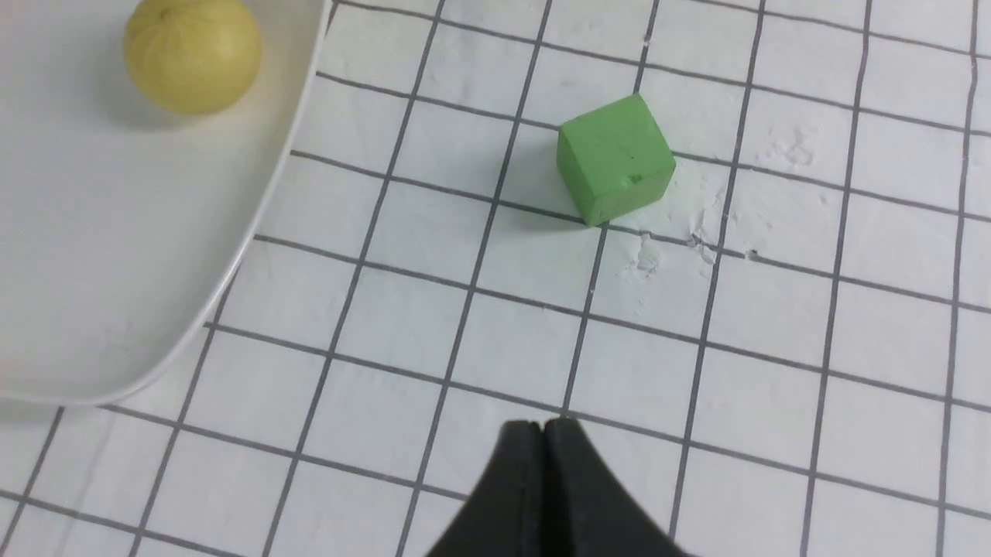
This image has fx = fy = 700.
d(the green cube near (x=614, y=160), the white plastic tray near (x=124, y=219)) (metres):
0.21
